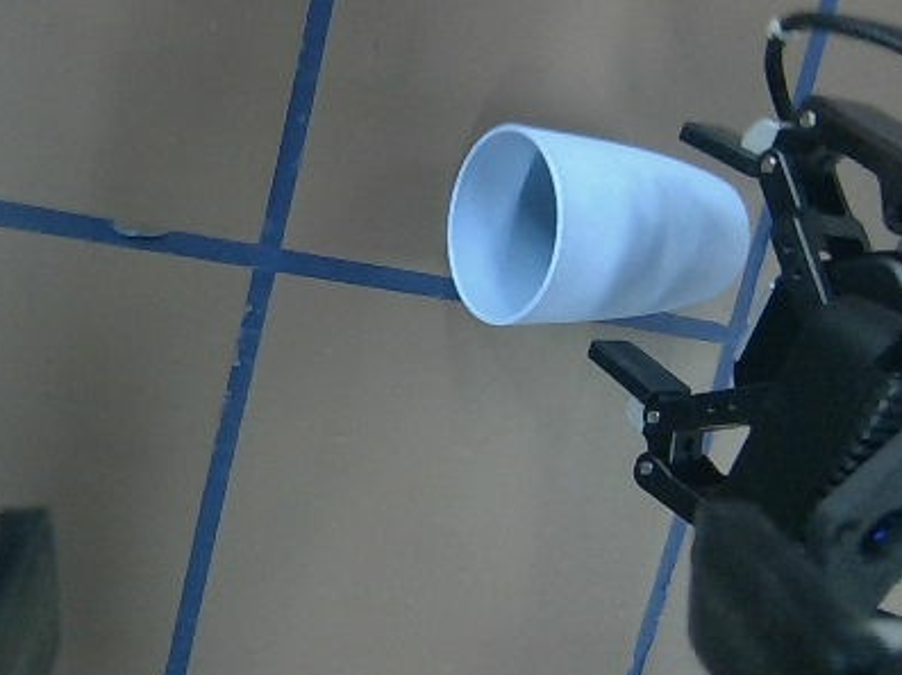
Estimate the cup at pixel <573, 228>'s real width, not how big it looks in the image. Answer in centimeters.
7.0 cm

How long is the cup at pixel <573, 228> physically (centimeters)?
12.1 cm

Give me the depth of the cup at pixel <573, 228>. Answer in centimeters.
38.6 cm

